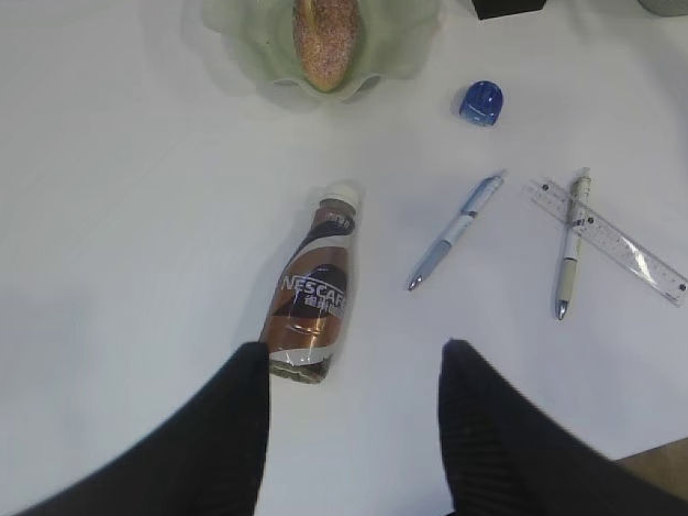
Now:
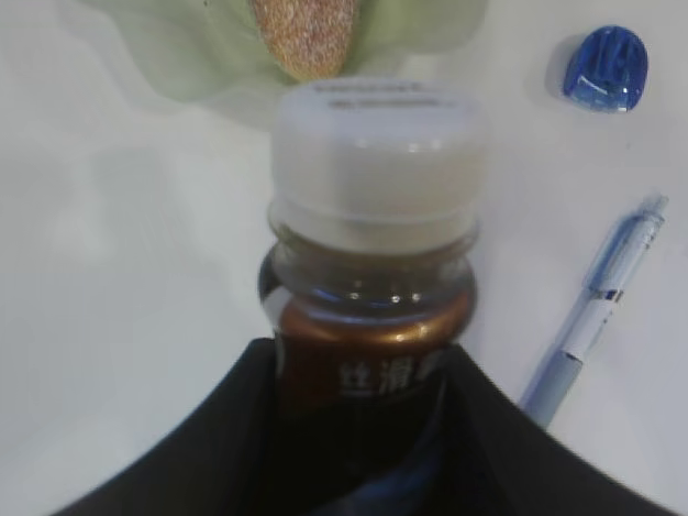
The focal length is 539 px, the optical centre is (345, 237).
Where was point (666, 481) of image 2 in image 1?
[491, 312]
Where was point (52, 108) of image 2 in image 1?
[174, 86]
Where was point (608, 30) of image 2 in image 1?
[482, 83]
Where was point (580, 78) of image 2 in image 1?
[466, 104]
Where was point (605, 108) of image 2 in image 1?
[480, 123]
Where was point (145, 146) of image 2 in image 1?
[225, 112]
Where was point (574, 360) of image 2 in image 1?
[446, 243]
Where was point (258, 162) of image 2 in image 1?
[288, 128]
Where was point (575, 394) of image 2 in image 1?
[447, 264]
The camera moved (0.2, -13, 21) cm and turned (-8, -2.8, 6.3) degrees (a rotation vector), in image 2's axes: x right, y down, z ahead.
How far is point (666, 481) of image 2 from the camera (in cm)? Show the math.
In image 1: (491, 312)
Lens distortion: small
Corrected for the turn = (491, 312) rotated by (8, 2.8, -6.3) degrees = (522, 219)
Parallax in y = 219 − 481 = -262 px
Pixels from centre = 219 − 237 = -18 px
Depth = (focal length × move down − pixels from centre × move ahead) ÷ parallax = (539 × (-13) − (-18) × 21) ÷ (-262) = (-7007 − (-378)) ÷ (-262) = -6629 ÷ (-262) = 25.3 cm
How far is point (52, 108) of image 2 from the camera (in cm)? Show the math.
In image 1: (174, 86)
Lens distortion: small
Corrected for the turn = (174, 86) rotated by (8, 2.8, -6.3) degrees = (175, 24)
Parallax in x = 175 − 52 = 123 px
Pixels from centre = 175 − 345 = -170 px
Depth = (focal length × move right − pixels from centre × move ahead) ÷ parallax = (539 × 0.2 − (-170) × 21) ÷ 123 = (107.8 − (-3570)) ÷ 123 = 3677.8 ÷ 123 = 29.9 cm
